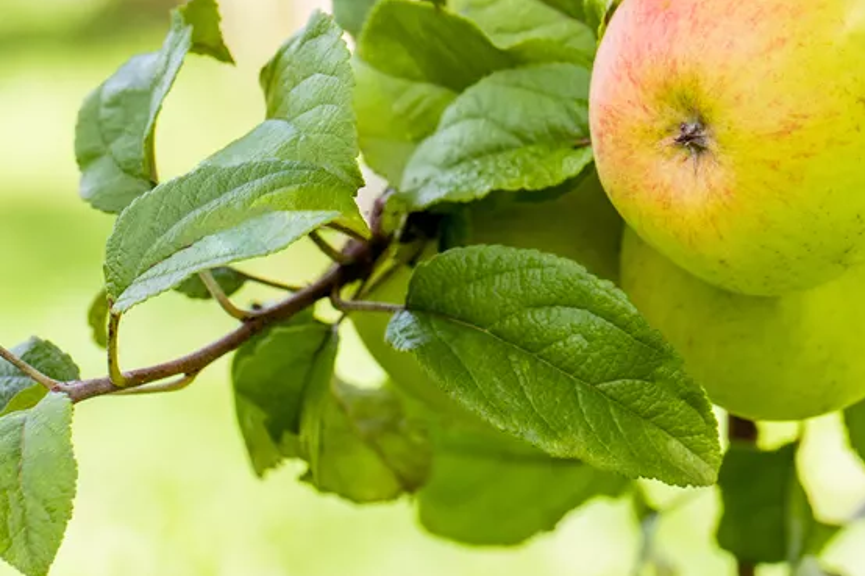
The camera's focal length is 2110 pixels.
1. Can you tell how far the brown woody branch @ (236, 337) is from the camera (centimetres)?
47 cm
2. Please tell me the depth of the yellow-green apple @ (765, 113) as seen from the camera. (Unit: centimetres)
42 cm
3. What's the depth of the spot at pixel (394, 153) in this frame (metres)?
0.53 m
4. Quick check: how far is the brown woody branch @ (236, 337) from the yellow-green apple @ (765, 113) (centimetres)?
13 cm
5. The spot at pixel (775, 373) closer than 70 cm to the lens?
Yes
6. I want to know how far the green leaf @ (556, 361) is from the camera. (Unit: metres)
0.44 m
